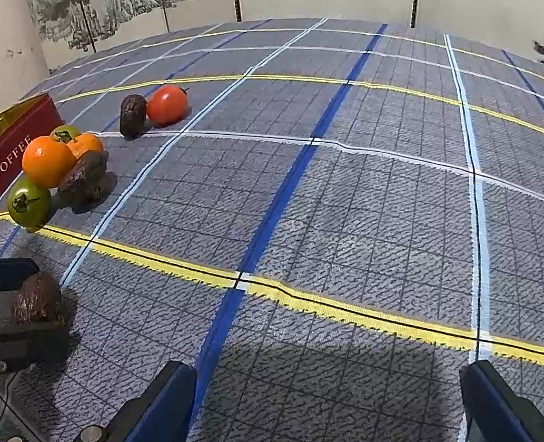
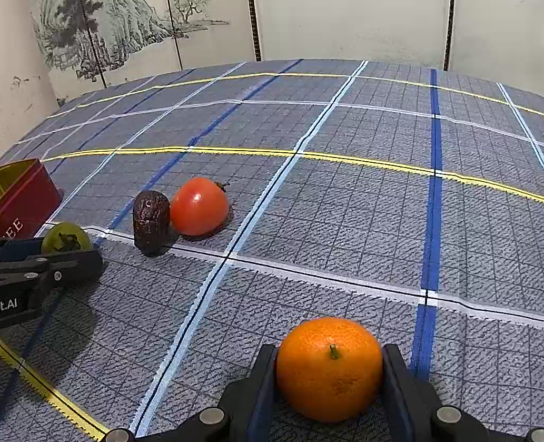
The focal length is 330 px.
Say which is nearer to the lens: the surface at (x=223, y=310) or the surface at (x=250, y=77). surface at (x=223, y=310)
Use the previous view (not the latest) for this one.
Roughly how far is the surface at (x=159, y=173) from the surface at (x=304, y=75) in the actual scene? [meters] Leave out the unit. 0.172
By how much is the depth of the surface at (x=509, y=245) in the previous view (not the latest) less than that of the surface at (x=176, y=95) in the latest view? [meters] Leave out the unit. 0.307
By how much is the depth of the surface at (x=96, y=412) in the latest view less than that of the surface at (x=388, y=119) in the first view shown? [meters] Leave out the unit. 0.103
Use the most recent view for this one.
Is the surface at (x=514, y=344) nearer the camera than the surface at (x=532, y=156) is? yes
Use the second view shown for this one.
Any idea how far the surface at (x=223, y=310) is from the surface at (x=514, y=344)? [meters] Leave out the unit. 0.136
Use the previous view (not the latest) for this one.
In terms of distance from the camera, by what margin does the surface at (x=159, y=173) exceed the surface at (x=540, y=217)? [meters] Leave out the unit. 0.066
